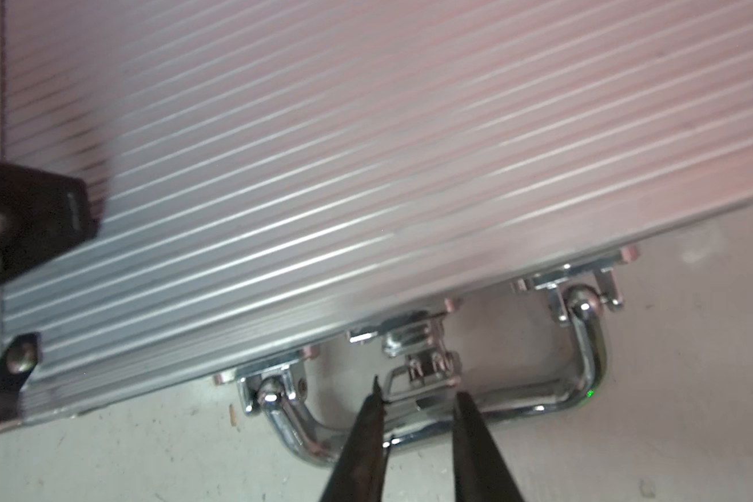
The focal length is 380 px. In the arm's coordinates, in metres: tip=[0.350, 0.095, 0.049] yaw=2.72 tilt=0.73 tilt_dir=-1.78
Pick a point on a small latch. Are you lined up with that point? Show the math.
Small latch: pixel (422, 366)
Where the gripper would land, going straight down: (429, 401)
Gap right in the picture ≈ -0.002 m
Gap up in the picture ≈ 0.009 m
Picture right, in the arm's axes = (cos(yaw), sin(yaw)) = (cos(2.72), sin(2.72)) = (-0.912, 0.409)
Picture up, in the arm's axes = (-sin(yaw), cos(yaw)) = (-0.409, -0.912)
Move = gap right × picture right + gap up × picture up = -0.002 × (-0.912, 0.409) + 0.009 × (-0.409, -0.912) = (-0.002, -0.009) m
New position = tip + move = (0.350, 0.095) + (-0.002, -0.009) = (0.348, 0.086) m
Length of the move = √((-0.002)² + (-0.009)²) = 0.009 m
Lined up (within 0.02 m)? 0.009 < 0.02, so yes
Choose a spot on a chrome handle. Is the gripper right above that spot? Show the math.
Chrome handle: pixel (588, 363)
Where the gripper would land, going straight down: (429, 401)
Gap right in the picture ≈ 0.048 m
Gap up in the picture ≈ 0.007 m
Picture right, in the arm's axes = (cos(yaw), sin(yaw)) = (cos(2.72), sin(2.72)) = (-0.912, 0.409)
Picture up, in the arm's axes = (-sin(yaw), cos(yaw)) = (-0.409, -0.912)
Move = gap right × picture right + gap up × picture up = 0.048 × (-0.912, 0.409) + 0.007 × (-0.409, -0.912) = (-0.047, 0.013) m
New position = tip + move = (0.350, 0.095) + (-0.047, 0.013) = (0.303, 0.108) m
Length of the move = √((-0.047)² + 0.013²) = 0.049 m
Lined up (within 0.02 m)? 0.049 ≥ 0.02, so no
